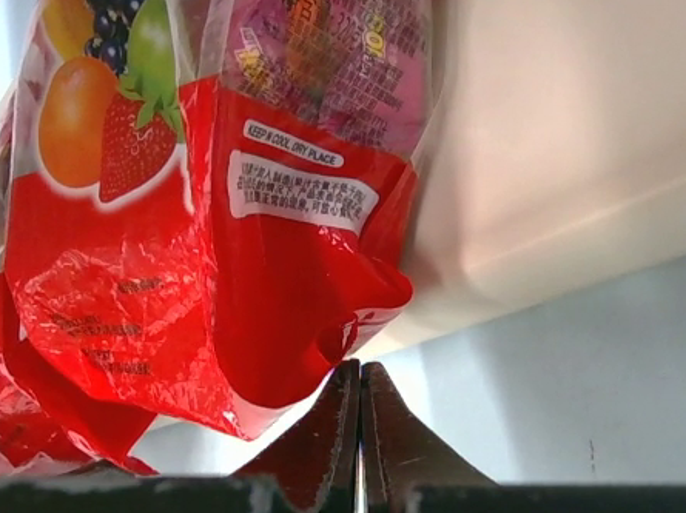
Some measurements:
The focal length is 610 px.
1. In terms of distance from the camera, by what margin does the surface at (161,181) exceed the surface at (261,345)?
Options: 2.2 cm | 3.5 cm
2.2 cm
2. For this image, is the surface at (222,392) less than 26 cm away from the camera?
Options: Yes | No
Yes
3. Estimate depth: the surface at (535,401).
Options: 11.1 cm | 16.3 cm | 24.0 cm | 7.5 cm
16.3 cm
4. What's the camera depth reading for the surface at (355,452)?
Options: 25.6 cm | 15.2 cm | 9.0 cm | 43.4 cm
9.0 cm
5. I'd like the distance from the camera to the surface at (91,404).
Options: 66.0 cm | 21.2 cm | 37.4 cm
21.2 cm
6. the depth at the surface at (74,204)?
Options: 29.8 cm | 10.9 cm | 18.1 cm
18.1 cm
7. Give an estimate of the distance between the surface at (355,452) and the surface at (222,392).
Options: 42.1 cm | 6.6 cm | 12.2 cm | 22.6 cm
6.6 cm
